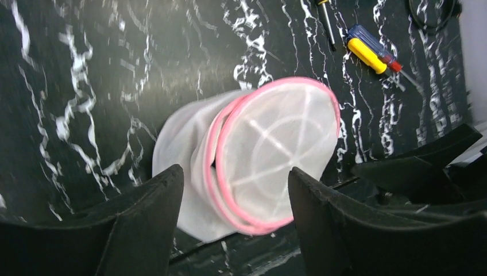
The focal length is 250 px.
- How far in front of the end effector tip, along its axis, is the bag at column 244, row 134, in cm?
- 6.6 centimeters
